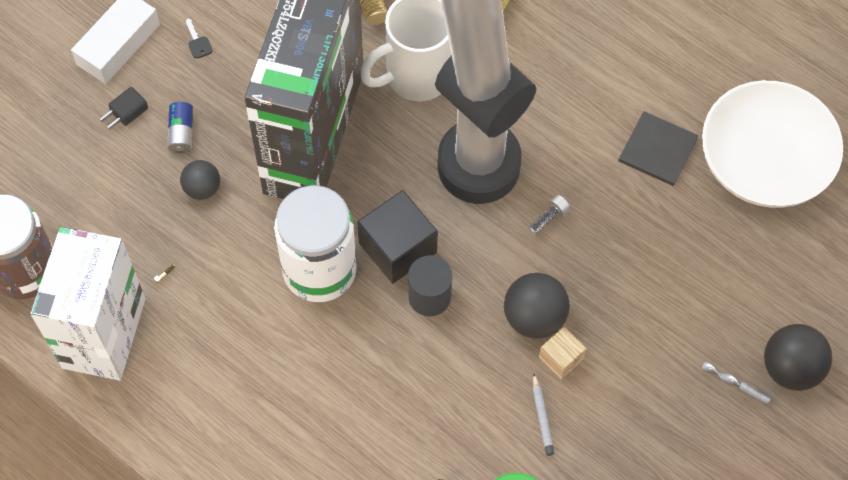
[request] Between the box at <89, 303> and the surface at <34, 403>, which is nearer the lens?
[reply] box at <89, 303>
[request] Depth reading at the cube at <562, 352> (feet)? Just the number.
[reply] 5.4
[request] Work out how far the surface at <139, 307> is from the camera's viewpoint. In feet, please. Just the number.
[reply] 5.5
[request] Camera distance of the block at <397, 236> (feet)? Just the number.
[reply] 5.5
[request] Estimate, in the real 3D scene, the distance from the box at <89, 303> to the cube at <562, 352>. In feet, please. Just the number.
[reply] 1.5
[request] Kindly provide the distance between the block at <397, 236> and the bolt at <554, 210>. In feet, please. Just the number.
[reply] 0.6
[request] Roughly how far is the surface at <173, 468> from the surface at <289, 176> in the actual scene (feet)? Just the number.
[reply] 1.0
